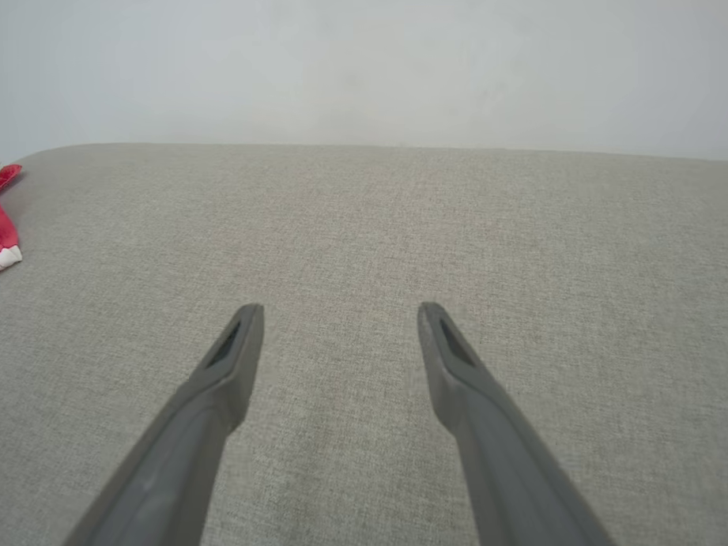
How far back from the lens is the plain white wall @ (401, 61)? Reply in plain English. The depth is 463 mm.
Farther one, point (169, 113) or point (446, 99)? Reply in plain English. Point (169, 113) is the farther one.
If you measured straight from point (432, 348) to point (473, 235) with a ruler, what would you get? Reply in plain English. approx 173 mm
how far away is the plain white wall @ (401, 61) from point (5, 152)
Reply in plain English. It's about 857 mm.
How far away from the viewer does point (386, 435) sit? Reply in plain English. It's 166 mm away.
